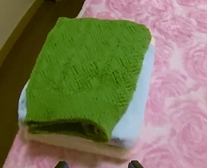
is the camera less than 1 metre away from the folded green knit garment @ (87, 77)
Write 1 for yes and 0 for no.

1

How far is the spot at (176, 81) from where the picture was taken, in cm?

About 53.9 centimetres.

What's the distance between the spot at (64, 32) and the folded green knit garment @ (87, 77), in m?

Straight line: 0.148 metres.

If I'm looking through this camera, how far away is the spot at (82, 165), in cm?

Roughly 43.6 centimetres from the viewpoint.

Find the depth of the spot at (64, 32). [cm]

It's about 49.6 centimetres away.

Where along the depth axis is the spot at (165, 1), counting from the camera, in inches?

Approximately 28.3 inches.

